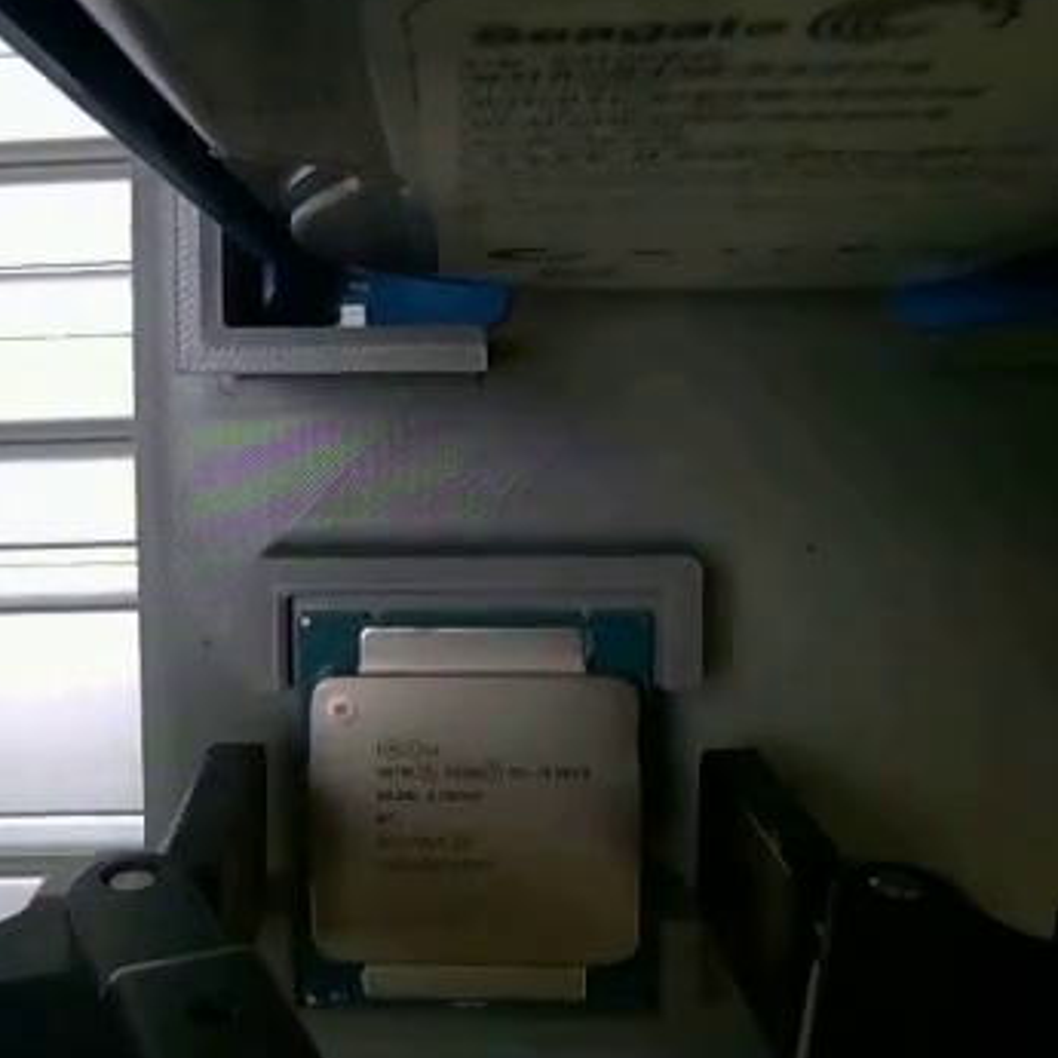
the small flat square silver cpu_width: 42 millimeters
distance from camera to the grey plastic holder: 152 millimeters
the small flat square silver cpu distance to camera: 151 millimeters
